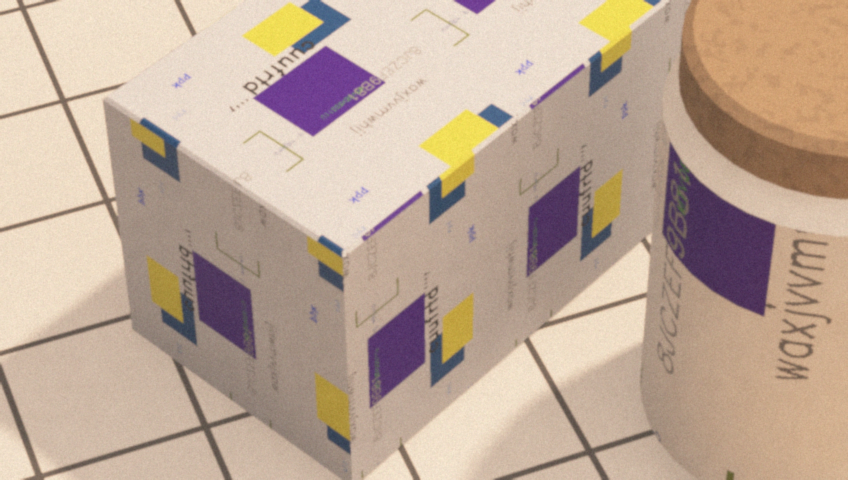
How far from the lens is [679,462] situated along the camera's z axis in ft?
1.834

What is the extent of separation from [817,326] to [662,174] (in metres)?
0.043

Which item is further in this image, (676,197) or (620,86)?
(620,86)

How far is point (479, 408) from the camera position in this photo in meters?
0.579

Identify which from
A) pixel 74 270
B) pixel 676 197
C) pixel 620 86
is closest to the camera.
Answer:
pixel 676 197

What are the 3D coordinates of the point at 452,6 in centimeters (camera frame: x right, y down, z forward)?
(0.6, -5.0, 56.2)

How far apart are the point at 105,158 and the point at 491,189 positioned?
0.129 metres

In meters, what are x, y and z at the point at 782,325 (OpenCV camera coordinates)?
(0.070, 0.017, 0.511)

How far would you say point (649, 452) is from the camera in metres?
0.570

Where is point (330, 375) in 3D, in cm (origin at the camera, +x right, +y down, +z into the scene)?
(-1.9, 2.8, 54.1)

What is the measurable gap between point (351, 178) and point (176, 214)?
4.5 centimetres

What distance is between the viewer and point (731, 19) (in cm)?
50.3

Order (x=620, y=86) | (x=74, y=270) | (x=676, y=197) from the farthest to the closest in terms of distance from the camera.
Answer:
(x=74, y=270) → (x=620, y=86) → (x=676, y=197)

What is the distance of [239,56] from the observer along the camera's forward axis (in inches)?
21.71

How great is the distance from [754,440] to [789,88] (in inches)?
3.33

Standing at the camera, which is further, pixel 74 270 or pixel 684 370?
pixel 74 270

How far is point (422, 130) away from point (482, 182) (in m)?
0.017

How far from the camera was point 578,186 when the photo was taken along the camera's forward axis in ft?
1.884

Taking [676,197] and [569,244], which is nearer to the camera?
[676,197]

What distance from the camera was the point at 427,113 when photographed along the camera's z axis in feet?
1.767

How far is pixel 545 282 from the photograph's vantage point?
585 mm

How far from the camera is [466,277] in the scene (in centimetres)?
55.5

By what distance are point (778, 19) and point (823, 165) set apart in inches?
1.41
